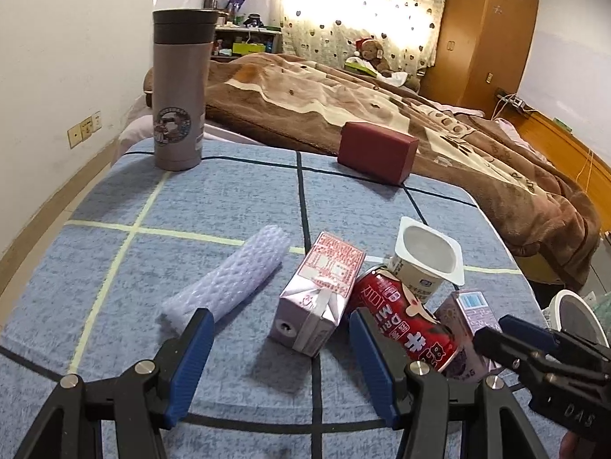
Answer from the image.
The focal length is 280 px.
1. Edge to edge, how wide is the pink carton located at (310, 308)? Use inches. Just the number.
1.4
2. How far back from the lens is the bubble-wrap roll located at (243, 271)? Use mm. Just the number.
189
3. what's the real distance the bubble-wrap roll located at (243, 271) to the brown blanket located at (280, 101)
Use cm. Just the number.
66.6
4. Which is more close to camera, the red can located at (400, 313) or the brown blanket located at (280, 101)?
red can
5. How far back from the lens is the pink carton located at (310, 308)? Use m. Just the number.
0.146
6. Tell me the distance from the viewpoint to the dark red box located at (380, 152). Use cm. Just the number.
34.3
